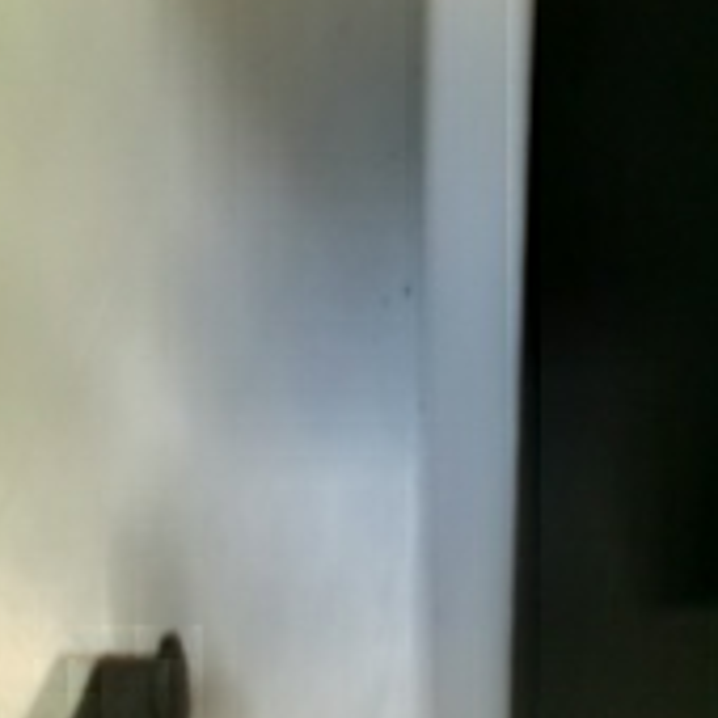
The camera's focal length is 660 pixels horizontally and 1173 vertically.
Question: Does the gap between the lens and the surface at x=263, y=149 exceed 10 centimetres?
Answer: Nope.

Question: I'm wondering how far the surface at x=293, y=120 is from the surface at x=217, y=677. (Unit: centimeters)
Answer: About 4.6 centimetres.

Question: What's the camera depth reading for the surface at x=230, y=196? (Unit: centimeters)
Answer: About 8.2 centimetres.

Question: Find the depth of the surface at x=107, y=331. (Unit: centimeters)
Answer: About 8.6 centimetres.

Question: Check: the surface at x=145, y=251 nearer than 10 centimetres to camera?
Answer: Yep.

Question: How far does the surface at x=293, y=120 lie from the point of view of this shot? (Unit: centimeters)
Answer: About 8.0 centimetres.

Question: What's the distance to the surface at x=276, y=31 from the camera position? (Unit: centimeters)
Answer: About 7.8 centimetres.

